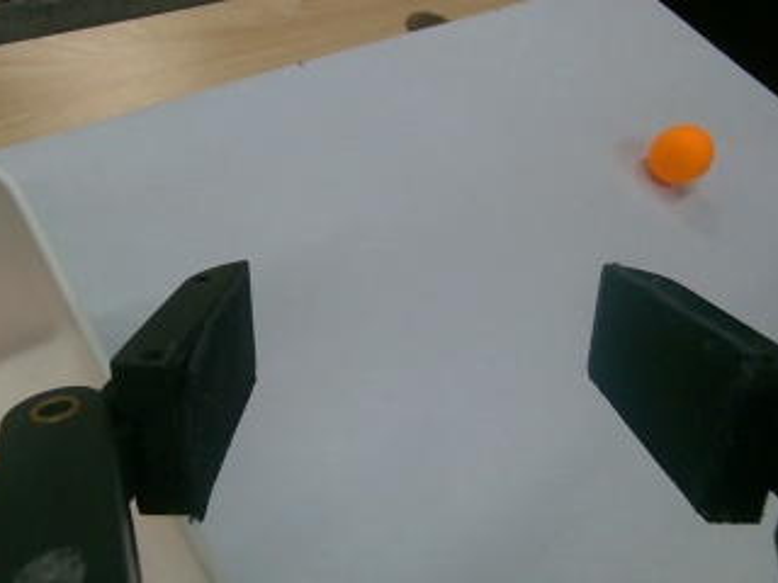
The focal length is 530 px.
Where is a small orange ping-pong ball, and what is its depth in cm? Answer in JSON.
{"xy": [681, 151], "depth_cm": 35.6}
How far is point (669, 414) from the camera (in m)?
0.084
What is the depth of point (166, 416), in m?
0.070
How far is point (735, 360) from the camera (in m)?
0.071
